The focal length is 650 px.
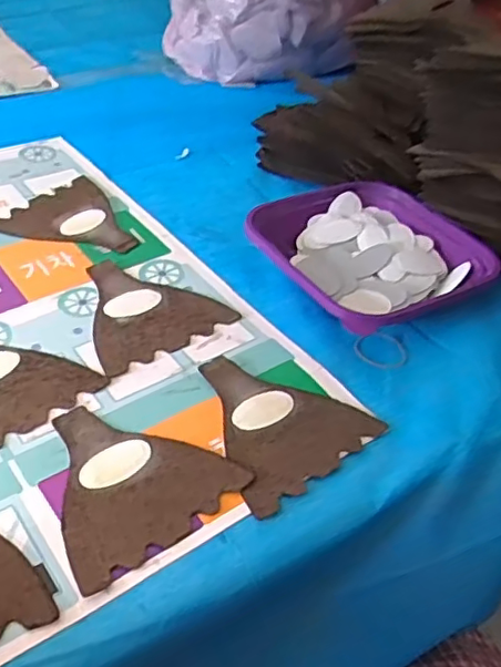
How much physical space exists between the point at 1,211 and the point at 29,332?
7.04 inches

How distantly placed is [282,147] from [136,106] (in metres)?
0.209

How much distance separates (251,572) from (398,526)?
4.29 inches

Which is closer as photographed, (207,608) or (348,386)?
(207,608)

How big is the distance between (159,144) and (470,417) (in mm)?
465

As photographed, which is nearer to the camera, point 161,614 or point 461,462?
point 161,614

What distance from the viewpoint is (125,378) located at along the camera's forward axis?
48.7 cm

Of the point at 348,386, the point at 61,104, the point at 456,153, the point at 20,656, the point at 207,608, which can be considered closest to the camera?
the point at 20,656

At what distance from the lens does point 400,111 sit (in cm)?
66.3

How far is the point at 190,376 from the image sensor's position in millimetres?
492

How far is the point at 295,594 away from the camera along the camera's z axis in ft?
1.278

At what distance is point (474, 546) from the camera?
44.7 cm

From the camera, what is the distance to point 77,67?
0.889 metres

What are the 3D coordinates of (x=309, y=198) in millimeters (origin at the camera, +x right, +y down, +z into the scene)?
(56, -128, 636)

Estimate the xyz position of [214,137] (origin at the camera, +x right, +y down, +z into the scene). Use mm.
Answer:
(-42, -225, 767)

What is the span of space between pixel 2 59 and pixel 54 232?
1.386 ft

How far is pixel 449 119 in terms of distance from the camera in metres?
0.589

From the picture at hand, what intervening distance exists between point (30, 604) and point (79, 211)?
40.0 centimetres

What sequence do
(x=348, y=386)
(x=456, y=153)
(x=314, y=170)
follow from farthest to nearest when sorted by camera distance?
(x=314, y=170) → (x=456, y=153) → (x=348, y=386)

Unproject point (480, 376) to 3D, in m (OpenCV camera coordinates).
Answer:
(0.179, 0.034, 0.515)

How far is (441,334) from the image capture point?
1.791ft

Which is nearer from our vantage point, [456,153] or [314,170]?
[456,153]

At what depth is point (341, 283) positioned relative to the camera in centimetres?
55.7
